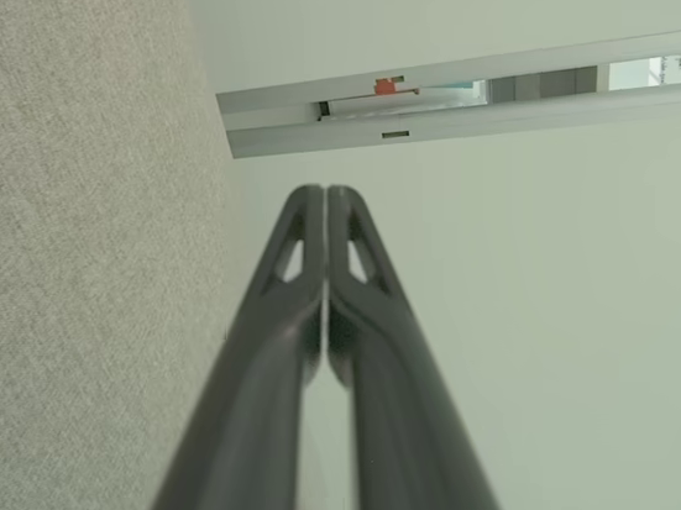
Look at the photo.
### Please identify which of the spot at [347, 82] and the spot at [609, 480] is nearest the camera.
the spot at [347, 82]

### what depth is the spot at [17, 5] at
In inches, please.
8.1 in

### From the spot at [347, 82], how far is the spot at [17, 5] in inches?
21.9 in

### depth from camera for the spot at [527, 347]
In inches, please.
38.5 in

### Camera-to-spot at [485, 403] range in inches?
41.9 in

